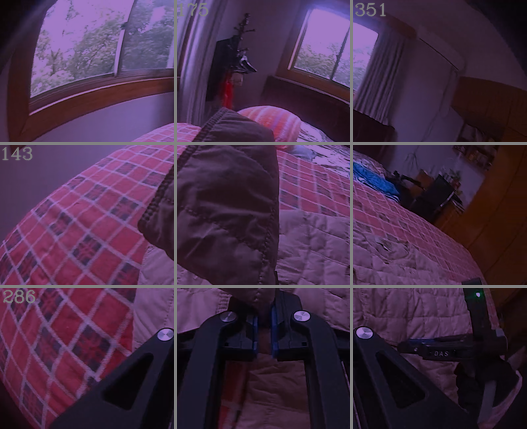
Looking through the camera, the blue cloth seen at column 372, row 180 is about 60 inches away.
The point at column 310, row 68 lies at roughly 81 inches from the camera.
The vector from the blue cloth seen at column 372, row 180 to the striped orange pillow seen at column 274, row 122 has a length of 38 inches.
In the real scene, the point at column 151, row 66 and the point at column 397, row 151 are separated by 121 inches, point to point.
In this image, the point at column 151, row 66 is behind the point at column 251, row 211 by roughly 40 inches.
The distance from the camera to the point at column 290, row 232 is 13 inches.
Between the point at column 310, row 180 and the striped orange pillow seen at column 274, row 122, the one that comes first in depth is the point at column 310, row 180.
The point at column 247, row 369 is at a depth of 7 inches.
